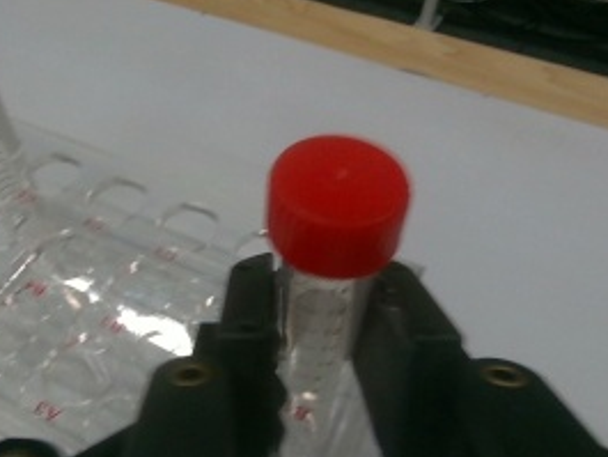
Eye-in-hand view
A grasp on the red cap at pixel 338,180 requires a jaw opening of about 16 millimeters.
